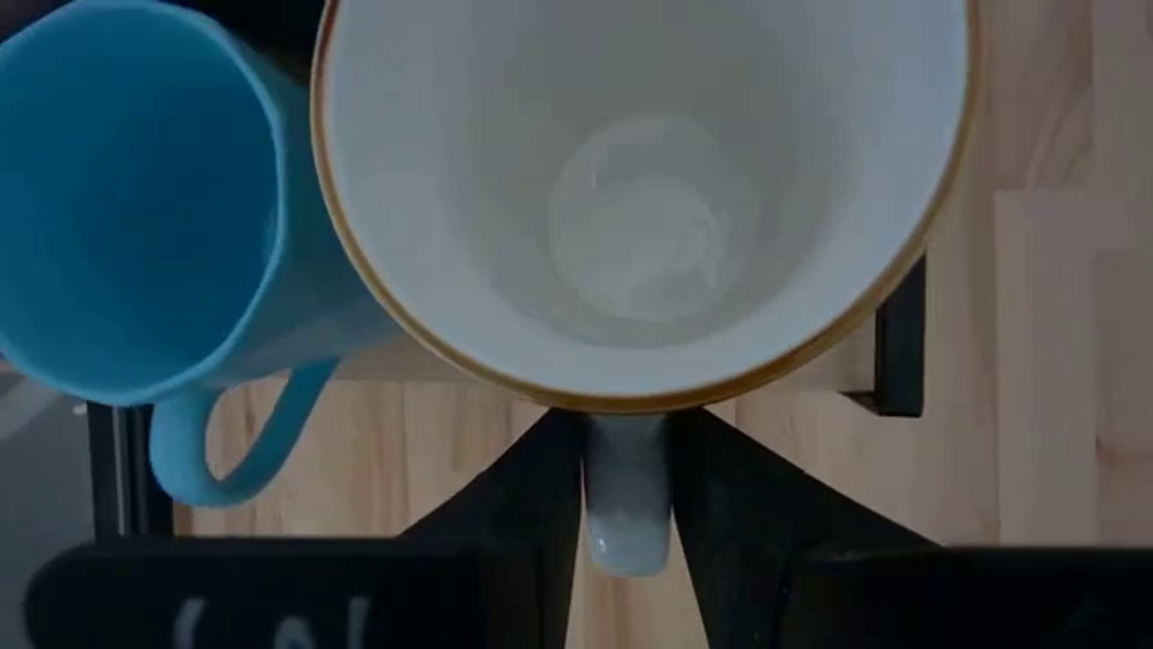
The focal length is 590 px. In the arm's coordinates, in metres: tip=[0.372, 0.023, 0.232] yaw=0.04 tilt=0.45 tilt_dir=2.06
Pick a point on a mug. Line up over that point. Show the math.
Mug: at (182, 289)
Going straight down, the gripper lands at: (634, 432)
Gap right in the image ~ -0.137 m
Gap up in the image ~ 0.034 m
Image right, in the arm's axes = (cos(yaw), sin(yaw)) = (cos(0.04), sin(0.04)) = (0.999, 0.040)
Image up, in the arm's axes = (-sin(yaw), cos(yaw)) = (-0.040, 0.999)
Move = gap right * image right + gap up * image up = -0.137 * (0.999, 0.040) + 0.034 * (-0.040, 0.999) = (-0.138, 0.028) m
Target = tip + move = (0.372, 0.023) + (-0.138, 0.028) = (0.234, 0.051) m
Length of the move = sqrt((-0.138)**2 + 0.028**2) = 0.141 m
Lined up to begin with (within 0.02 m)? 0.141 >= 0.02, so no
